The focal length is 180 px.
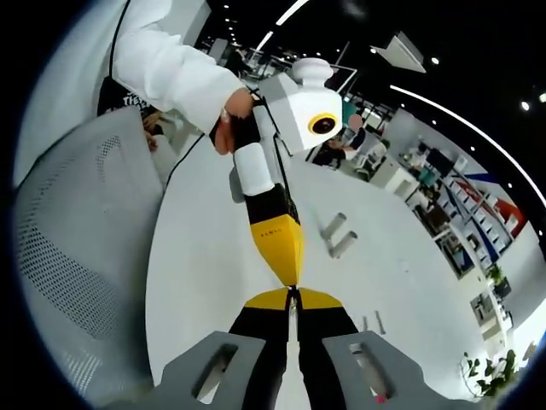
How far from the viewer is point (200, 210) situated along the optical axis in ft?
0.944

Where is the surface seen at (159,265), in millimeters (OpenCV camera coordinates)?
(-163, 73, 187)

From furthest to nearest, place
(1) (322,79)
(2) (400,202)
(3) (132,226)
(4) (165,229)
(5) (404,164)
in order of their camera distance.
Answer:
(5) (404,164) > (2) (400,202) > (4) (165,229) > (3) (132,226) > (1) (322,79)

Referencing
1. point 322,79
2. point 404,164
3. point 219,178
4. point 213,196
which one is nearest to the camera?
point 322,79

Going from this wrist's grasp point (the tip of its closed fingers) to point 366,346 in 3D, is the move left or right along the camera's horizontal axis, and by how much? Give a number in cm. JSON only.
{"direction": "right", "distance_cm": 2.5}

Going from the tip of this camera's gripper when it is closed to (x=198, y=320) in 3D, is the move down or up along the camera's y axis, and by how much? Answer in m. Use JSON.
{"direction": "down", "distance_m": 0.067}

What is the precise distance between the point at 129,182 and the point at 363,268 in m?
0.455

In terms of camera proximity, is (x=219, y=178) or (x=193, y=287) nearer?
(x=193, y=287)

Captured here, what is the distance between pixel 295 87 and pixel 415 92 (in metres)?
5.743

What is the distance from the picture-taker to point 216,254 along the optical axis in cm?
24.2

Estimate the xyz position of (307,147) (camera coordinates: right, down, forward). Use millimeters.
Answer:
(24, -64, 179)

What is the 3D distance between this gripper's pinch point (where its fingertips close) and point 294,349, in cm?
12.8

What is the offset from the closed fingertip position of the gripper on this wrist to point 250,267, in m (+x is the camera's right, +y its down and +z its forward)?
(-0.053, 0.023, 0.126)

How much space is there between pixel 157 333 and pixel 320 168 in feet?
2.237

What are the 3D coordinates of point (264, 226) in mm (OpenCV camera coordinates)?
(-12, 11, 111)

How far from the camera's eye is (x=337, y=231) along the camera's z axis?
414mm

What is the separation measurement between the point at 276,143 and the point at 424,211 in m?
4.718

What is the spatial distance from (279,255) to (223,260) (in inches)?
6.36

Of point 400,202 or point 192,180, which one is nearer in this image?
point 192,180

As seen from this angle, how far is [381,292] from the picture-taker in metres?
0.317

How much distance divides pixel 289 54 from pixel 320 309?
210.32 inches

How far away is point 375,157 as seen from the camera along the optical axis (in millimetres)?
3191

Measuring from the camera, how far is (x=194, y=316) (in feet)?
0.542

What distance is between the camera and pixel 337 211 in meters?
0.485

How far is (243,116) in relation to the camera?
127 millimetres

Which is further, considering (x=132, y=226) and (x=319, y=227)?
(x=319, y=227)

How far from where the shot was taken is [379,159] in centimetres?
319.5
